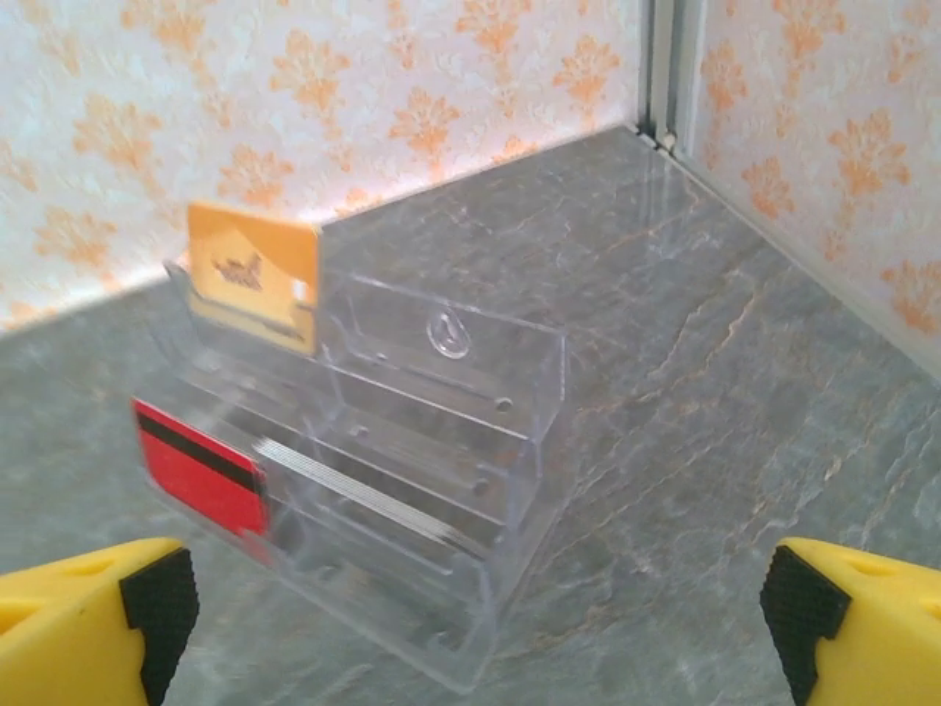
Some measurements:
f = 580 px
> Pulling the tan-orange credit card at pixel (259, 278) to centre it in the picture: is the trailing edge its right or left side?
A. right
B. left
B
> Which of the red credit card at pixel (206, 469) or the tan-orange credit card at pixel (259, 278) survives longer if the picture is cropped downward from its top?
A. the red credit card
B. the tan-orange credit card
A
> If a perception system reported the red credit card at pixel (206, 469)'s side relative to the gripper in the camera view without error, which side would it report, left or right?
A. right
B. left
B
